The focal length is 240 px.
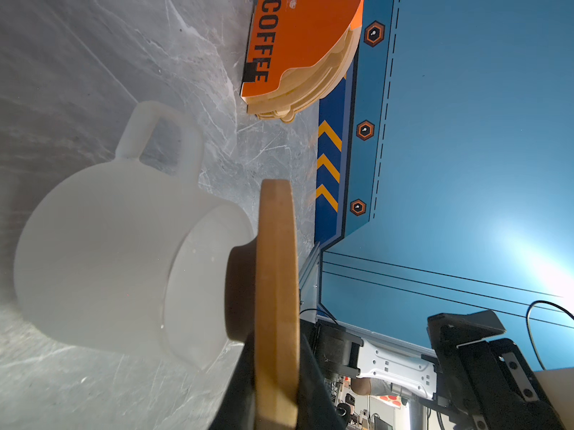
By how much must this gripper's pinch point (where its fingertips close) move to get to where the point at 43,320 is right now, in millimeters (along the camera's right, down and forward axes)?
(-108, -3, 13)

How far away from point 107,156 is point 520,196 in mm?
759

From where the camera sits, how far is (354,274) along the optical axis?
30.47 inches

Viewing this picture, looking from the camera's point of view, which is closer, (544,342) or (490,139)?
(490,139)

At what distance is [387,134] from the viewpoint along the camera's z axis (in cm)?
61.3

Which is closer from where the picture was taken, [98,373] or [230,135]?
[98,373]

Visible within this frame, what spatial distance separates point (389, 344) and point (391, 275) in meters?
0.22

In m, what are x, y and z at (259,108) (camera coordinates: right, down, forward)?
(-0.034, -0.119, 0.283)

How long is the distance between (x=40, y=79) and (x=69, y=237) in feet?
0.24

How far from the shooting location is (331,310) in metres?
0.85

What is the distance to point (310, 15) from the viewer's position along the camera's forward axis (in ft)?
0.81

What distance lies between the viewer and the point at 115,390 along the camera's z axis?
0.555 feet

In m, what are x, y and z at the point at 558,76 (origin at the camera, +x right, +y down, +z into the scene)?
(0.521, -0.250, 0.486)

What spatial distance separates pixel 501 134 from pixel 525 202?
15.4 centimetres

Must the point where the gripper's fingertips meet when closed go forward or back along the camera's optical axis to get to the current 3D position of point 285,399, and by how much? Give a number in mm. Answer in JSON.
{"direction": "back", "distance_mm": 29}

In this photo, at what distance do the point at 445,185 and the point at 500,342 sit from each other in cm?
43.8

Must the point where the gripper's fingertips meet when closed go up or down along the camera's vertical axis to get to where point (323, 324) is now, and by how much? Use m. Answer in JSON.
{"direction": "down", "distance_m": 0.150}

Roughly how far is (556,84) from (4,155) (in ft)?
2.58

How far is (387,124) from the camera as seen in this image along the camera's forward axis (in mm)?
605

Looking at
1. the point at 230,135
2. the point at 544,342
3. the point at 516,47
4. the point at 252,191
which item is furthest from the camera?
the point at 544,342

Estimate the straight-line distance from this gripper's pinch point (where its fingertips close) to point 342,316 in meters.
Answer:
0.82

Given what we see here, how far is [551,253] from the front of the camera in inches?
22.73

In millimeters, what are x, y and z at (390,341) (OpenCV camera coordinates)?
(328, 377, 793)

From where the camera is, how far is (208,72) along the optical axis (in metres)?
0.22

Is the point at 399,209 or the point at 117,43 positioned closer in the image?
the point at 117,43

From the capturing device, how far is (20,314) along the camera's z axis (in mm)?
114

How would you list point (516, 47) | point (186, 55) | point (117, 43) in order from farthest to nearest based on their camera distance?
point (516, 47)
point (186, 55)
point (117, 43)
